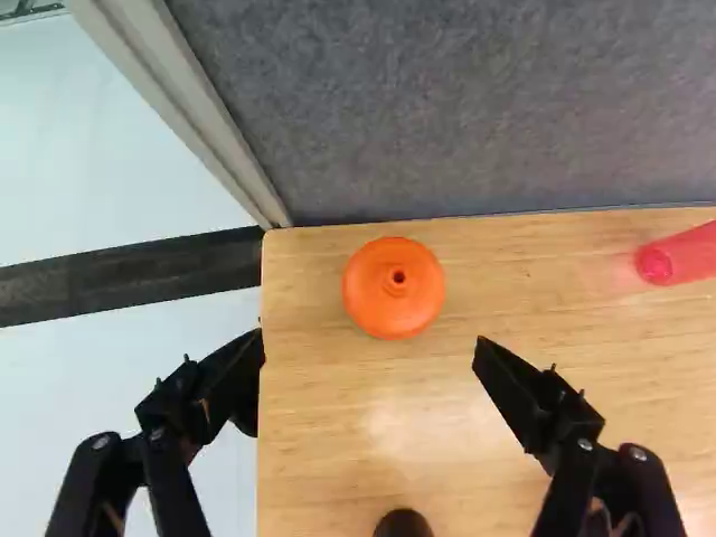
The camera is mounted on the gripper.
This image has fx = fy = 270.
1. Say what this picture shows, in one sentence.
A gripper's black fingers are over a light wooden surface with a round orange object and part of a pinkish-red cylindrical object on it.
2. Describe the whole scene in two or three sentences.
A light wooden tabletop sits against a grey fabric-like panel, with a round orange item with a small hole in its top near the left and a pinkish-red cylinder cut off by the right edge. Two black gripper fingers reach in from the bottom, spread apart, with a dark rounded thing between them at the bottom edge. Left of the table are white surfaces with a dark strip running between them.
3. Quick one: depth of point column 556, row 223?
397 mm
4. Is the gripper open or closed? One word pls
Open
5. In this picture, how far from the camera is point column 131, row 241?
1094 mm
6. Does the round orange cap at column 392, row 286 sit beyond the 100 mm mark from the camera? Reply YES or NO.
YES
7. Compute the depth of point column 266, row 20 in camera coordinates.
156 mm
